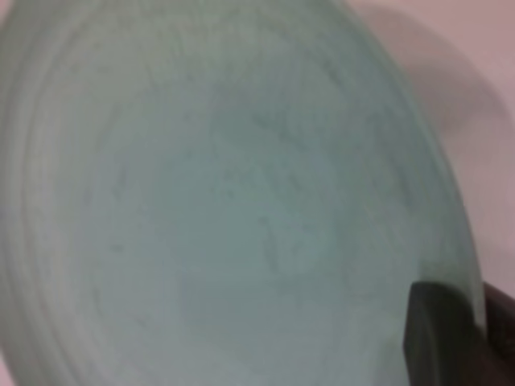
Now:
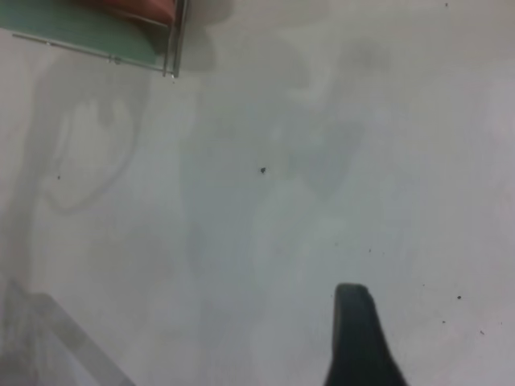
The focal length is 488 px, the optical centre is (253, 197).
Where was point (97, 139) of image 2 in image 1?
out of view
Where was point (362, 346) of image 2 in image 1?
on the gripper
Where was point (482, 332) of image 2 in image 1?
out of view
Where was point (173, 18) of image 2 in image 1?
out of view
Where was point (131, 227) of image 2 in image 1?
out of view
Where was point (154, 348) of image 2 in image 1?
out of view
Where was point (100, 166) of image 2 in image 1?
out of view
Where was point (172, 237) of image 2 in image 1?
out of view
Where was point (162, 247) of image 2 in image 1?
out of view
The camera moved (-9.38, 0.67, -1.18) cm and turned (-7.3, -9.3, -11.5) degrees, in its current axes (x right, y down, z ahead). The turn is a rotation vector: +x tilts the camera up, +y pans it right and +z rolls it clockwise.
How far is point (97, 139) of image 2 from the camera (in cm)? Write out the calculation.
Same point in image 1: out of view, so can't triangulate
Depth by eye ≈ 49.5 cm
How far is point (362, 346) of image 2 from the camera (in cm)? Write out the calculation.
Same point in image 1: it moves with the camera, so can't triangulate
Depth by eye ≈ 9.4 cm
